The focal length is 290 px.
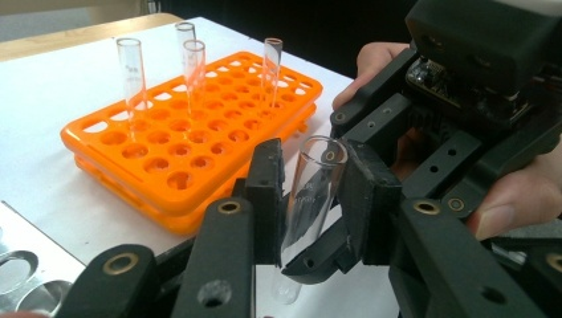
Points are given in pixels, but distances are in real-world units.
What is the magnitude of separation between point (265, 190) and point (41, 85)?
0.379 meters

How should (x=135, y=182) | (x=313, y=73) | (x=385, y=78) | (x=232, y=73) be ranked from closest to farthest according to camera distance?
(x=385, y=78) → (x=135, y=182) → (x=232, y=73) → (x=313, y=73)

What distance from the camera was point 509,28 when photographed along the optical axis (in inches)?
3.24

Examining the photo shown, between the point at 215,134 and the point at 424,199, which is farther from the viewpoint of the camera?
the point at 215,134

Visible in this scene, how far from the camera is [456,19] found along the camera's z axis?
0.091 m

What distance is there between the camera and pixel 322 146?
0.086 meters

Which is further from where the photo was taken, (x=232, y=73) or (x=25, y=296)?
(x=232, y=73)

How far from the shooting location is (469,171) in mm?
107

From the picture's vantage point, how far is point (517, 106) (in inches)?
4.14

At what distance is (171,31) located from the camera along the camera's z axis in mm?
505

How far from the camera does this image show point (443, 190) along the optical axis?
11.1 cm

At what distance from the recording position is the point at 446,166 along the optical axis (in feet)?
0.359

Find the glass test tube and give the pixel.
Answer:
(312, 192)

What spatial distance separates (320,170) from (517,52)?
6.5 centimetres

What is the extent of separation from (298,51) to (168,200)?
1105 mm

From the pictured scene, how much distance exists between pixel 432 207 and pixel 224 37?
1.717 ft

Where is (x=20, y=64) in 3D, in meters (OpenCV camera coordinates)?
(-0.318, -0.116, 0.349)

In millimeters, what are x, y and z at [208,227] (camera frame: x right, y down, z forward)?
(-16, 16, 65)
